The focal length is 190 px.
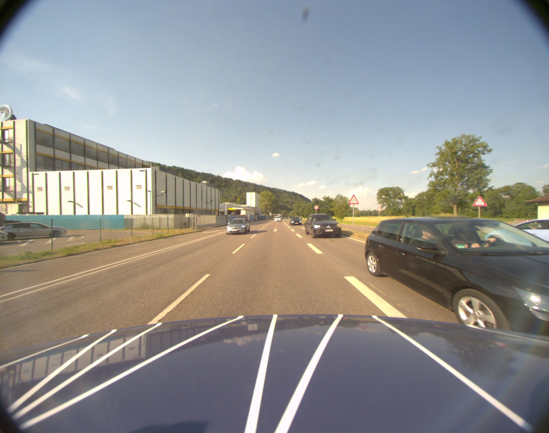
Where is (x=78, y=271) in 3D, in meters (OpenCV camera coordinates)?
(-6.51, 1.77, 6.38)

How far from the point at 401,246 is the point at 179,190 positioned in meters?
39.1

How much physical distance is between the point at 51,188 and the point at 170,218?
23.3 m

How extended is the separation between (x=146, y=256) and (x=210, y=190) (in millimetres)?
43089

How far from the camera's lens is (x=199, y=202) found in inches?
1721

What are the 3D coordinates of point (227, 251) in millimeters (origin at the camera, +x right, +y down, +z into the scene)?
(-2409, 1625, 9592)

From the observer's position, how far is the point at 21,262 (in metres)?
7.44

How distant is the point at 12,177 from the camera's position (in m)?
32.2

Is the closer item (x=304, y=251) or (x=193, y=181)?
(x=304, y=251)

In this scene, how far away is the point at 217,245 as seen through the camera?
38.1 ft

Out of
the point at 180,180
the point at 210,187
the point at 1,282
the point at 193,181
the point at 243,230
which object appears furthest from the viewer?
the point at 210,187

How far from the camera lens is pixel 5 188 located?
3150 centimetres

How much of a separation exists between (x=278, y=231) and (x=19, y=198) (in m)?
44.9

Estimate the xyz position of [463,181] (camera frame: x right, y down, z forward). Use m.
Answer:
(73.66, -14.64, 75.64)

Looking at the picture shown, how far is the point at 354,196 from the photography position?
47.6ft

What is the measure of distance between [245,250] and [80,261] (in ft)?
22.3

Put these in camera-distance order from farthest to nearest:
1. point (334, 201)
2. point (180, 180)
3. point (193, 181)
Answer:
point (334, 201) > point (193, 181) > point (180, 180)

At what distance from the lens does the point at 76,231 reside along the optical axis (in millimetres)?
24343

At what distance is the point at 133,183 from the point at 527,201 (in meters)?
54.1

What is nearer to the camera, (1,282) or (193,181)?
(1,282)

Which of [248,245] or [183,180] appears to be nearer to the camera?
[248,245]

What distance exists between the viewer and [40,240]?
1623 centimetres

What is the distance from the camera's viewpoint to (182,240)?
14.8 meters
